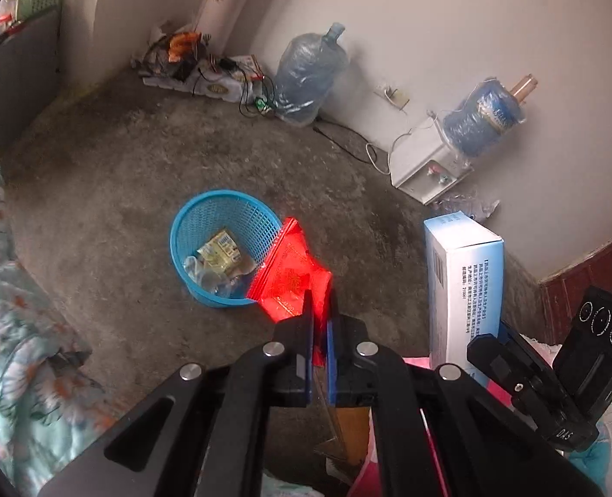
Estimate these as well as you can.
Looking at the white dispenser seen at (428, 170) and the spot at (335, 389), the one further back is the white dispenser seen at (428, 170).
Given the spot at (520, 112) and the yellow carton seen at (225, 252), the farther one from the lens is the spot at (520, 112).
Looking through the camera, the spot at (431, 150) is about 42 inches away.
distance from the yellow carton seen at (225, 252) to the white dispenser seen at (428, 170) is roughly 40 inches
